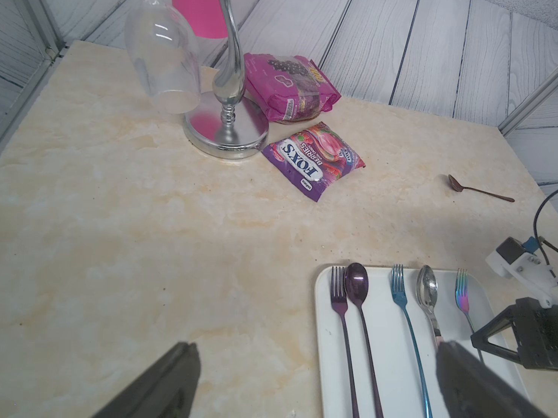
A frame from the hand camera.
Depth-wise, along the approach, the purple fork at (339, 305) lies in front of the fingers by 0.18 meters.
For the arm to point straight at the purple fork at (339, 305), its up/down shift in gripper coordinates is 0.18 meters down.
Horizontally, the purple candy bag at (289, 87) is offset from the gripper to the left.
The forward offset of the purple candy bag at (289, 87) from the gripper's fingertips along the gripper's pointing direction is 0.42 meters.
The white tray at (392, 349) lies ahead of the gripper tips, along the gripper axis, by 0.15 meters.
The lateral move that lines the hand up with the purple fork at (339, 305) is 0.04 meters to the right.
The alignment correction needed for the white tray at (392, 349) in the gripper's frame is 0.11 meters to the right and 0.23 meters down.
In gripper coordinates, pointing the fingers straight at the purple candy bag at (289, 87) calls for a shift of 0.03 meters to the left and 0.05 meters up.
